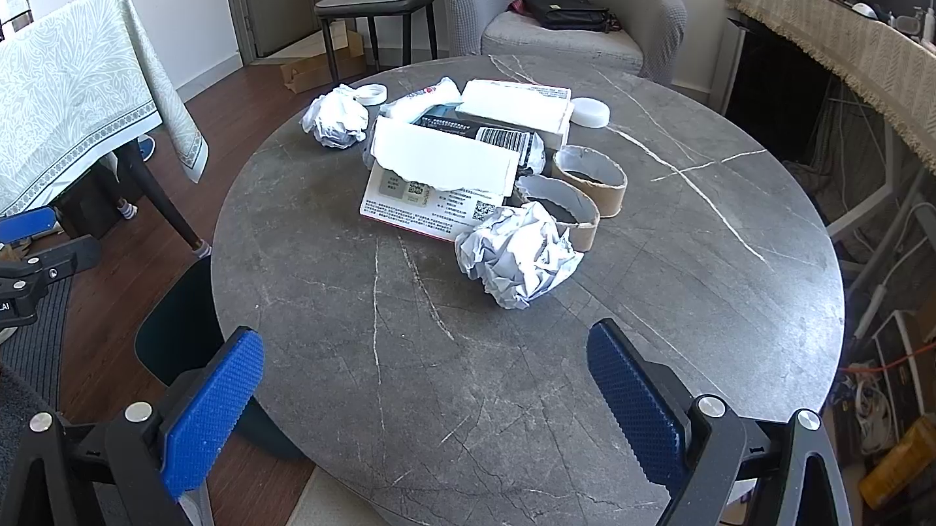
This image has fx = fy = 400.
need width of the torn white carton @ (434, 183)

0.074 m

